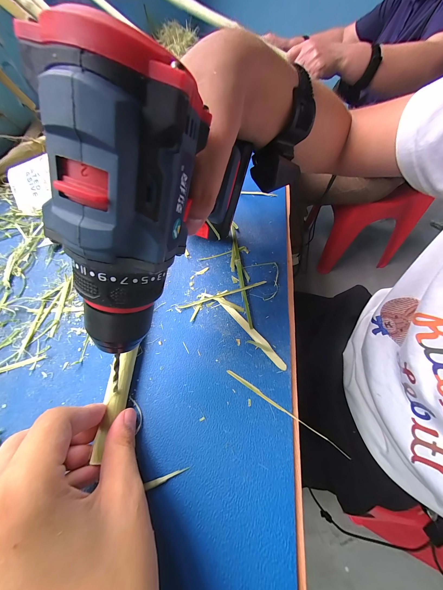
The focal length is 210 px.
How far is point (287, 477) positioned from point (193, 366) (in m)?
0.108

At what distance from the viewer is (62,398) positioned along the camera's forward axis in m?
0.189

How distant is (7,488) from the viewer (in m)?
0.089

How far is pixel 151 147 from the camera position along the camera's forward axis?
0.252 feet

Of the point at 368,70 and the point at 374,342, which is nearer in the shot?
the point at 374,342

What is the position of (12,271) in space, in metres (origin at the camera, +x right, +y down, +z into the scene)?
(-0.266, -0.029, 0.269)

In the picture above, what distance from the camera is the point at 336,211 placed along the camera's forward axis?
39.29 inches

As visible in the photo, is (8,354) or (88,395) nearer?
(88,395)

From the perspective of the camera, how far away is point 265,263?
26.4 cm

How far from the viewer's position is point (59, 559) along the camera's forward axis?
0.276 ft

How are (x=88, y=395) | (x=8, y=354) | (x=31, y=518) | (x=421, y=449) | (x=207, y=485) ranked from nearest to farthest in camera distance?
1. (x=31, y=518)
2. (x=207, y=485)
3. (x=88, y=395)
4. (x=8, y=354)
5. (x=421, y=449)

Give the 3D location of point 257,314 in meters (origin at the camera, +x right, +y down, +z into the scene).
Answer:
(0.038, 0.021, 0.226)

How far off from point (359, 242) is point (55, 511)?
1.658 meters

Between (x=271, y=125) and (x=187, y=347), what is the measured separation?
0.232m

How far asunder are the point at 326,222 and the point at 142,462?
1538mm

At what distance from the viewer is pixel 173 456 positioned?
163mm

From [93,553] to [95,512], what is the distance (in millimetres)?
15

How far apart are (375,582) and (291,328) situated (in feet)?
3.250

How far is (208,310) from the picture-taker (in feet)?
0.759

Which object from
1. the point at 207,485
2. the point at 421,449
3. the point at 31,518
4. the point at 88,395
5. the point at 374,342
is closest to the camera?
the point at 31,518

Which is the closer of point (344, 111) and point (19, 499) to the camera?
point (19, 499)

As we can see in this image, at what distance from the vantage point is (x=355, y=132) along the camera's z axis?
0.884 ft

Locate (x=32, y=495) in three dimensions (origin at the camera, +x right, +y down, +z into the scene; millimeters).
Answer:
(-80, 85, 90)
